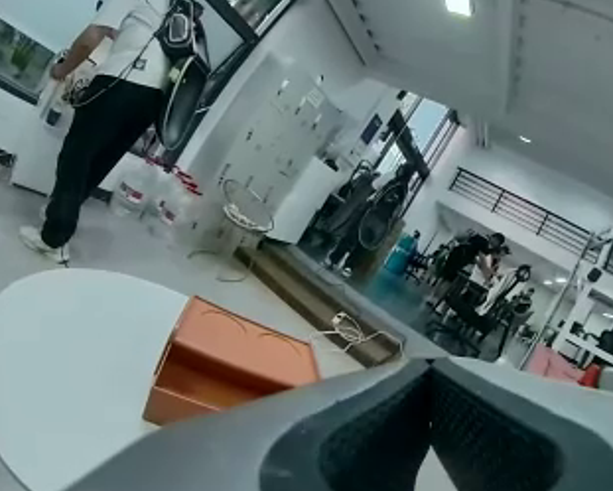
Input: What's the camera's distance to the surface at x=271, y=95?
Output: approx. 2.52 metres
Input: What's the camera's distance to the box seen at x=229, y=365?
Output: approx. 0.46 metres
Input: What's the camera's distance to the surface at x=259, y=229?
Output: approx. 2.68 metres
Input: What's the camera's distance to the surface at x=432, y=18?
Output: approx. 2.17 metres
Input: What's the camera's distance to the surface at x=377, y=50?
Output: approx. 3.42 metres
